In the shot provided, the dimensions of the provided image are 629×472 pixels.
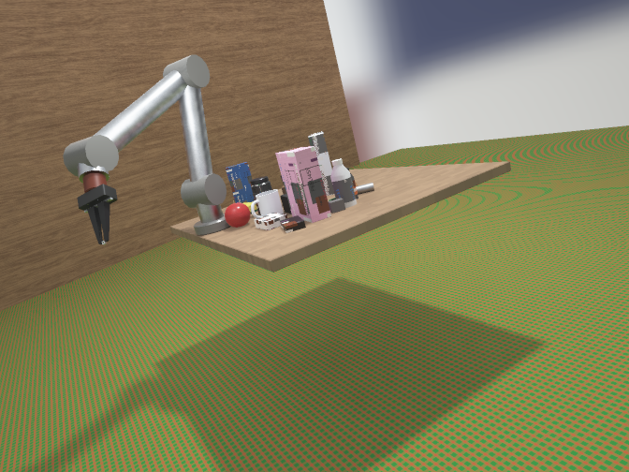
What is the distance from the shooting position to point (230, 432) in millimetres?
1487

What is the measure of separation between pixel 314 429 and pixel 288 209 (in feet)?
2.258

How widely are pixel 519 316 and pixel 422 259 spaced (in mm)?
834

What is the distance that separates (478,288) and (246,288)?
1.372m

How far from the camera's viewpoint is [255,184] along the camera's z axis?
1524mm

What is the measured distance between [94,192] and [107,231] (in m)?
0.115

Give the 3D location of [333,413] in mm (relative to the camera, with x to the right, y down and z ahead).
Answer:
(60, 564, 1457)

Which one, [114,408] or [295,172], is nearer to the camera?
[295,172]

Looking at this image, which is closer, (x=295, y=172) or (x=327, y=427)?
(x=295, y=172)

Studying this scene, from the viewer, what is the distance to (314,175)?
1249 mm

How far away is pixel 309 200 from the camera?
125.4cm

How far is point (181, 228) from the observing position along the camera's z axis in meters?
1.714

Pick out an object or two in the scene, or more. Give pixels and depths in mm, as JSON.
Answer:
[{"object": "box", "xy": [241, 183], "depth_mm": 1738}, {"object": "bottle", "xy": [343, 184], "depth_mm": 1329}]

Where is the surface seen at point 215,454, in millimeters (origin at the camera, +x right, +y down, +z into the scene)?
(-306, 674, 1398)

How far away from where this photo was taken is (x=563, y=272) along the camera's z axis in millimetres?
2010

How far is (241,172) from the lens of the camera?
68.12 inches

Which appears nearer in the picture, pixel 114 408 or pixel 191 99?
pixel 191 99

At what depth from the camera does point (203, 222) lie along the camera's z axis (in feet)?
4.927
